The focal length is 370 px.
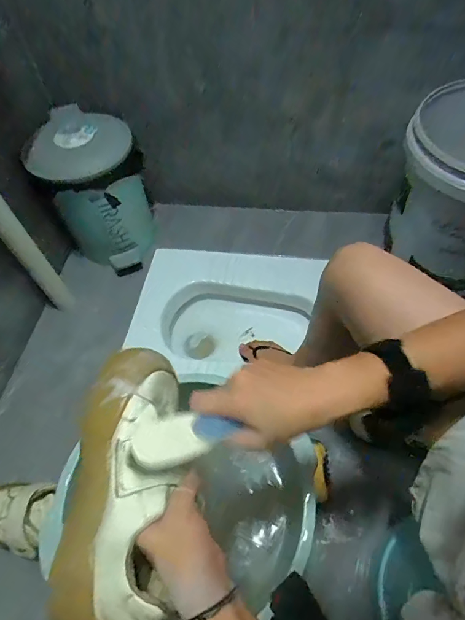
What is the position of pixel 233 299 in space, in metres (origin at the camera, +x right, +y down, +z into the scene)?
(0.002, -0.031, 1.108)

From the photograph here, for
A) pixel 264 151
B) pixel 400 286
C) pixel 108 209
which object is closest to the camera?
pixel 400 286

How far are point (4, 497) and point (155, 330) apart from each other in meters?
0.513

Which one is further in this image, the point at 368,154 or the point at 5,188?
the point at 368,154

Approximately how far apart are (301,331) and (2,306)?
76.6 centimetres

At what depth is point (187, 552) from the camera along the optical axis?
0.897 ft

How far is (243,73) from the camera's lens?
83.4cm

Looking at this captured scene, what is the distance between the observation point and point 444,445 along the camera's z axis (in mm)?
410

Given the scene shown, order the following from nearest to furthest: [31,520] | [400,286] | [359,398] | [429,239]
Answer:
[359,398] → [400,286] → [31,520] → [429,239]

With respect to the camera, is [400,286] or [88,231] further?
[88,231]

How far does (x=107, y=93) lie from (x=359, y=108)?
1.911 feet

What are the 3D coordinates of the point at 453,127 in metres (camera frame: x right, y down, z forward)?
(0.578, -0.478, 0.970)

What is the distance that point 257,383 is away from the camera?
32.5 cm

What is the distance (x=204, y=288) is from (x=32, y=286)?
1.448 feet

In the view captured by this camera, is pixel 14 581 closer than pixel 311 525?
No

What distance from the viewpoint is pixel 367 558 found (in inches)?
27.27

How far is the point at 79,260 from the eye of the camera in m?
0.997

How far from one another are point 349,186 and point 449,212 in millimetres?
454

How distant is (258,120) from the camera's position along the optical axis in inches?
38.37

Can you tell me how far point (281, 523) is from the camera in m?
0.621

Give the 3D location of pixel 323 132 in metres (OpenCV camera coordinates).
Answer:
(0.231, -0.449, 0.948)

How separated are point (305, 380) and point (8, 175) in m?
0.854

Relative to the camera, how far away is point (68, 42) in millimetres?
810
